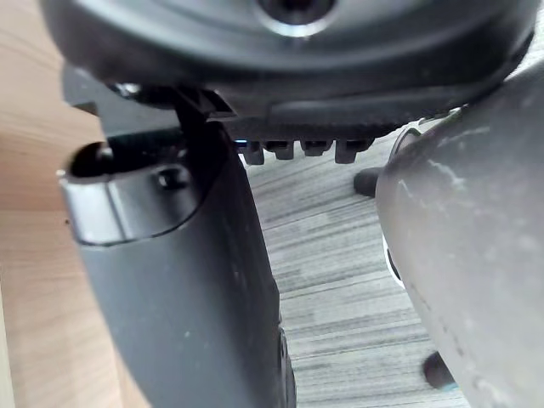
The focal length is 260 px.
### Next, the distance between point (296, 211) and point (400, 377). Measure in inches.
Just about 17.1 inches.

### Of the two, point (246, 265) and point (2, 205), which one is farther back?
Point (2, 205) is further.

### Estimate depth: point (296, 211). Measure in inches.
Maybe 25.9 inches.

### What's the range from the camera to point (376, 127)? Measure in inches.
Roughly 2.9 inches from the viewpoint.

